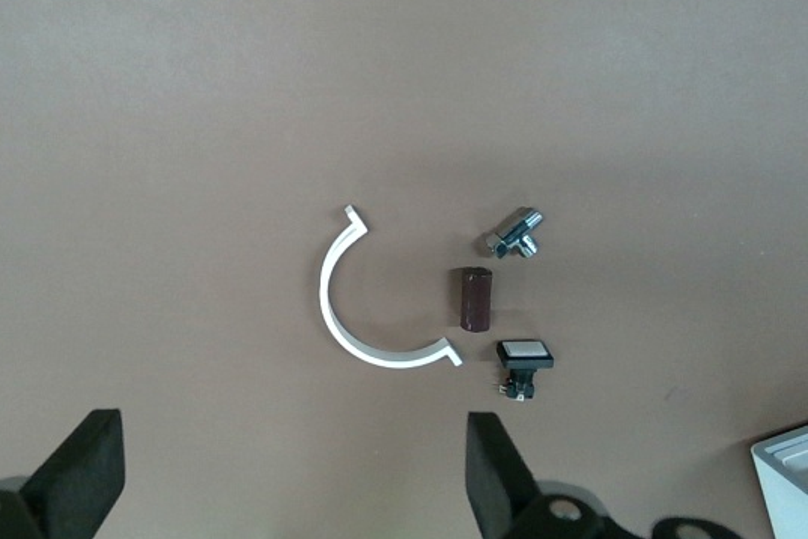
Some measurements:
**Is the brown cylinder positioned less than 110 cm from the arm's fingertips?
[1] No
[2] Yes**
2

